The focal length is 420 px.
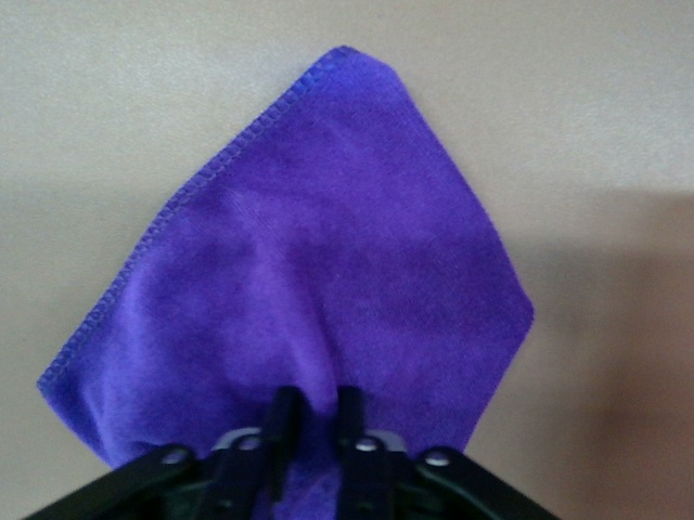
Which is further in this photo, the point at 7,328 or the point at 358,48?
the point at 7,328

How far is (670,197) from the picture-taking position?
15.3 cm

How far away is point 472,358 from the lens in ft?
0.504

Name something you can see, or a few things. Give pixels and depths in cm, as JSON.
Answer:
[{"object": "purple cloth", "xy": [315, 271], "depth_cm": 14.7}]

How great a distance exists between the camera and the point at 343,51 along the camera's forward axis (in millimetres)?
140

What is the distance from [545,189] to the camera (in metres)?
0.153

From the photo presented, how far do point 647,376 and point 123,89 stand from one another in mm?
229

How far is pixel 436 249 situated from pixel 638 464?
130 millimetres

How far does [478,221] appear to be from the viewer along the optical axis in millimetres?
148

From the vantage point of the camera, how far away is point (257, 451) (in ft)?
0.379

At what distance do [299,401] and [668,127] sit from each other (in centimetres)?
16.3

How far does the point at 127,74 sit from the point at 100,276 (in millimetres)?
76

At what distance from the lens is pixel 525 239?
0.515 feet

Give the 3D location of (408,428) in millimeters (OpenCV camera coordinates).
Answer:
(22, 63, 157)

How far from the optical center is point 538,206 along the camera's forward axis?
155 mm

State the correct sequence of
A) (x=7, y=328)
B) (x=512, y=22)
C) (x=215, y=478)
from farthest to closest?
(x=7, y=328) > (x=512, y=22) > (x=215, y=478)

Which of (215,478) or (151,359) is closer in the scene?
(215,478)

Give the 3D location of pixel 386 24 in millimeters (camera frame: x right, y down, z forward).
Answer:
(13, -82, 143)
